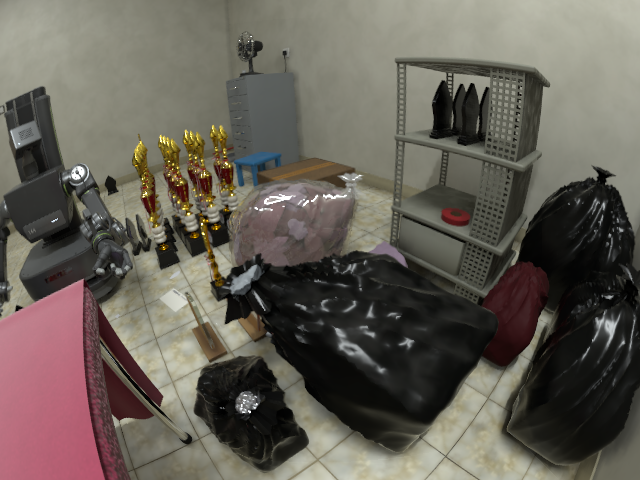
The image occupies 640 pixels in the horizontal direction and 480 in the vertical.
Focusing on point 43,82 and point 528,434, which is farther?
point 43,82

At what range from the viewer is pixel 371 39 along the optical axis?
1.369 meters

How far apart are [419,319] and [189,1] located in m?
3.539

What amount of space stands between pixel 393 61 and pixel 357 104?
400mm

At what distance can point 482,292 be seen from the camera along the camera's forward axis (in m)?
0.794

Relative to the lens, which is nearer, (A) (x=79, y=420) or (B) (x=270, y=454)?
(A) (x=79, y=420)

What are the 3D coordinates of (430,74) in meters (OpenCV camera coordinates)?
(0.570, -0.853, 1.210)

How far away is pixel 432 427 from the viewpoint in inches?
20.53

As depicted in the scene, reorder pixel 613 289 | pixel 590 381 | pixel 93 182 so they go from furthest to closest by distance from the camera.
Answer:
pixel 93 182
pixel 613 289
pixel 590 381

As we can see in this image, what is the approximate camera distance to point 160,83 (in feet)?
7.648

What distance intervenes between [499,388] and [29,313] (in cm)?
98.0

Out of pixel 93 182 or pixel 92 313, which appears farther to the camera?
pixel 93 182

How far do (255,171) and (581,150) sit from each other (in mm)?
1842

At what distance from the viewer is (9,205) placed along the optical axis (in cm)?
58.5

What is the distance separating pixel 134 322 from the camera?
2.754 ft

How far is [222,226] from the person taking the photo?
128.6cm

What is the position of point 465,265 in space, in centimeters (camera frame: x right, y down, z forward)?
(46.6, 8.2, 82.2)

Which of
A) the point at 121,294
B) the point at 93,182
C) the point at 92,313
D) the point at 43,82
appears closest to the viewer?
the point at 92,313

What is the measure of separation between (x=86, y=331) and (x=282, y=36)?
2.478 m

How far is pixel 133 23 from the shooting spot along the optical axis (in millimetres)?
1826

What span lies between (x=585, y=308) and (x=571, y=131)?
840mm

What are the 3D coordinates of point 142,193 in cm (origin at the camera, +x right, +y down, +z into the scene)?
(-71.9, -18.8, 98.1)

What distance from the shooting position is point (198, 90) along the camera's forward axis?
263.6cm
